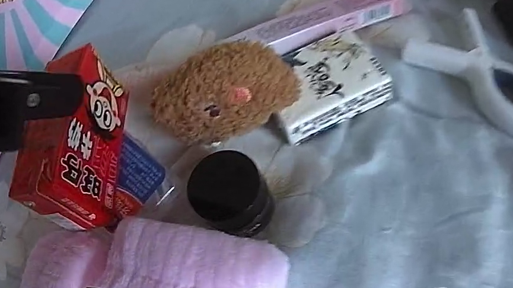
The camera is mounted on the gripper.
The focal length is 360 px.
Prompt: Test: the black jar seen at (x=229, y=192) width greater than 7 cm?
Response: no

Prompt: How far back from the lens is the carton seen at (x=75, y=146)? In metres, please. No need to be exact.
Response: 0.15 m

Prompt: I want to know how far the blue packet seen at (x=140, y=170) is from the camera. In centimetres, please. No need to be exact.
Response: 18 cm

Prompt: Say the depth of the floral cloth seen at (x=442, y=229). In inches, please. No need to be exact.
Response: 6 in

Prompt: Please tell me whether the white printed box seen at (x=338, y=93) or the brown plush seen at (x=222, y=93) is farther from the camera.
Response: the white printed box

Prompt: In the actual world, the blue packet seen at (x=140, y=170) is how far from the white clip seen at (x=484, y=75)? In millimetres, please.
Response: 195 mm

